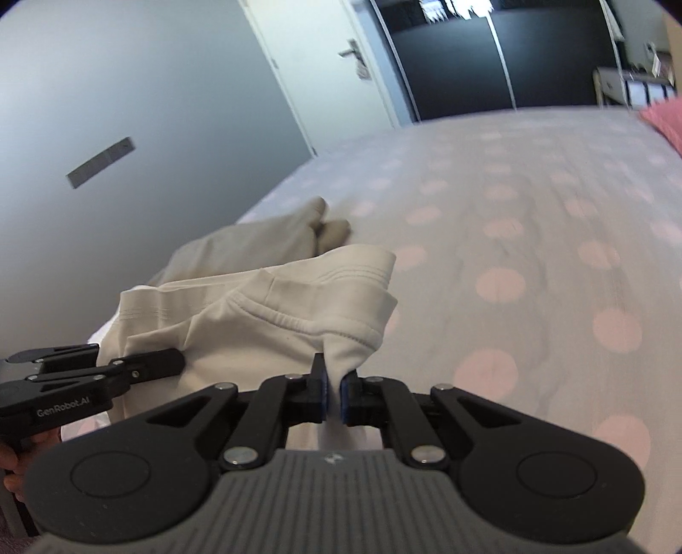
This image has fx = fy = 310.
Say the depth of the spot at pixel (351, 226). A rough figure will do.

about 70 centimeters

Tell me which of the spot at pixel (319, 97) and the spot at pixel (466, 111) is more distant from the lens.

the spot at pixel (319, 97)

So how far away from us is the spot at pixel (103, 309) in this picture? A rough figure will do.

about 131 centimeters

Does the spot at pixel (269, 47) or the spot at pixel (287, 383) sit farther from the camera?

the spot at pixel (269, 47)

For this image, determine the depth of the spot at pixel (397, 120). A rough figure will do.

about 205 centimeters

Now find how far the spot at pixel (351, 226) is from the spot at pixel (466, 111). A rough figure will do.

about 180 centimeters

